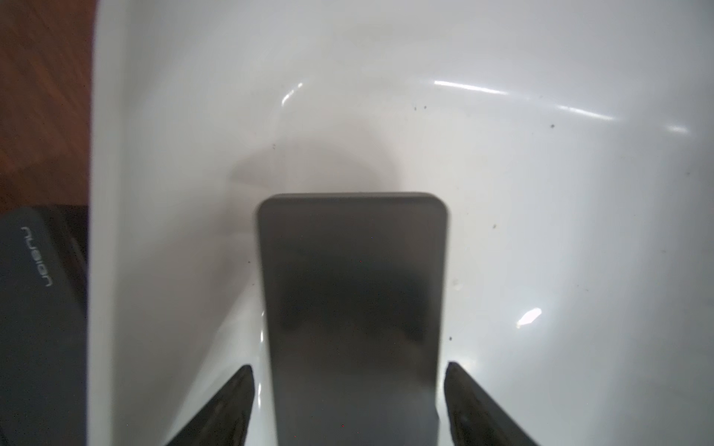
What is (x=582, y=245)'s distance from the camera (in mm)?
121

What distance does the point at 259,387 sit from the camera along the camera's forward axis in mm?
153

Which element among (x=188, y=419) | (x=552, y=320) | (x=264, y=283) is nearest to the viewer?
(x=264, y=283)

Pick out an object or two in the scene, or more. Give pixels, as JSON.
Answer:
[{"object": "case", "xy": [351, 289]}]

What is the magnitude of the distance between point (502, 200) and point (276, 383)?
0.130m

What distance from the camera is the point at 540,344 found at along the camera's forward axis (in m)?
0.133

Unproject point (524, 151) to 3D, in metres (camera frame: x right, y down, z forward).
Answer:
(0.080, -0.034, 0.116)

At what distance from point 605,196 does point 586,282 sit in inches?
1.56

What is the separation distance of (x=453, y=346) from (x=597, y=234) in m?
0.087

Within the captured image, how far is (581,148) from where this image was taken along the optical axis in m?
0.114

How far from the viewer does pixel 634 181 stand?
114 millimetres

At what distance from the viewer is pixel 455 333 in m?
0.136

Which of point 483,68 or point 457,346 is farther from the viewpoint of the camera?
point 457,346

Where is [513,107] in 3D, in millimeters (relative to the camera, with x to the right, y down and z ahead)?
(73, -51, 113)

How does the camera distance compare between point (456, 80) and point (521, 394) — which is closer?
point (456, 80)

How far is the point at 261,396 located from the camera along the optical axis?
154mm

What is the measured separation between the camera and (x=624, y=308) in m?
0.125
